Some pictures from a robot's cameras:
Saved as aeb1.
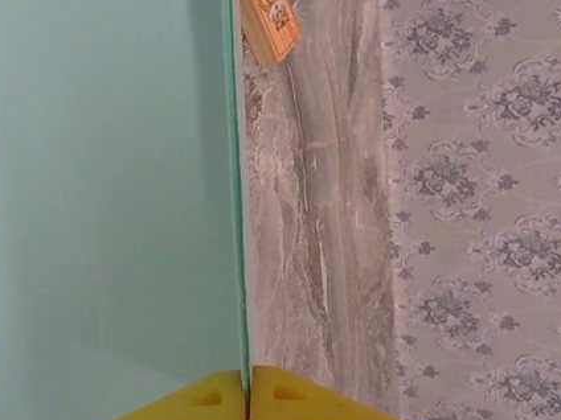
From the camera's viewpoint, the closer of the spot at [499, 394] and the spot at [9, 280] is the spot at [9, 280].
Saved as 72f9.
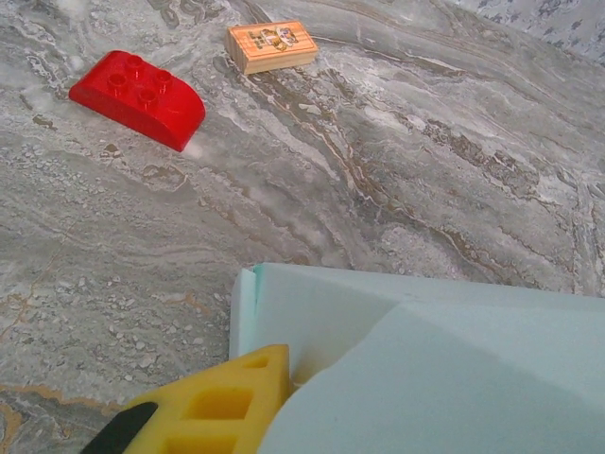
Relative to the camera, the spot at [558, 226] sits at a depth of 31 centimetres.
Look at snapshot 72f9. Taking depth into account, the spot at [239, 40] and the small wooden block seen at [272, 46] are 2 centimetres apart.
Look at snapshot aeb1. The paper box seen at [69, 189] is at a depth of 14 centimetres.
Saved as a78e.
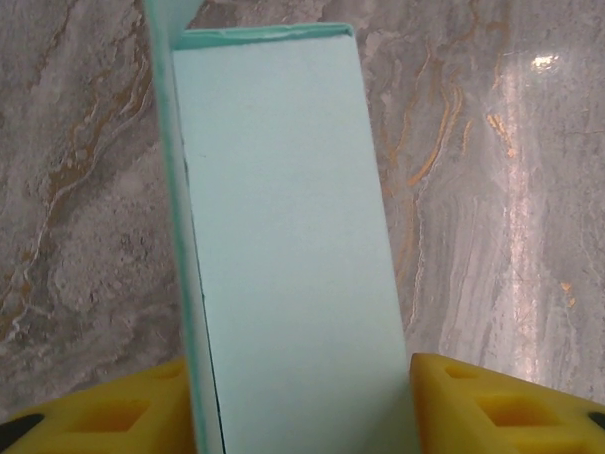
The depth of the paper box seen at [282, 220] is 8 centimetres.
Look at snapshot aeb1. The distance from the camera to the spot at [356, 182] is 38 centimetres.
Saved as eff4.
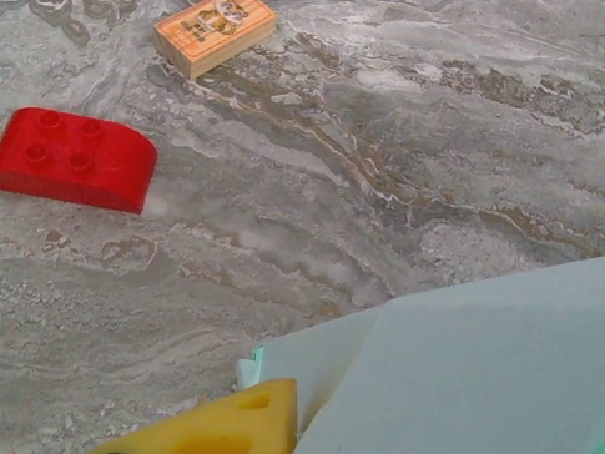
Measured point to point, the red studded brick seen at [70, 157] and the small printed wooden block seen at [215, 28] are 10 centimetres apart.
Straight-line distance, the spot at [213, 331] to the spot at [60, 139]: 10 centimetres.
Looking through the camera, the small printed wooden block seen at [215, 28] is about 25 centimetres away.
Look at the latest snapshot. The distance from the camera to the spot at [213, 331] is 20 centimetres.
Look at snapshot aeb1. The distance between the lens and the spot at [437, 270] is 45 centimetres.
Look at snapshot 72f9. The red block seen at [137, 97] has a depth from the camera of 19 centimetres.
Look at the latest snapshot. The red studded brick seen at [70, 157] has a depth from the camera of 19 centimetres.
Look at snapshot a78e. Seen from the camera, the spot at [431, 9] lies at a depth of 19 centimetres.
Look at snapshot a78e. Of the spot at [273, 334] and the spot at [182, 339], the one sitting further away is the spot at [182, 339].
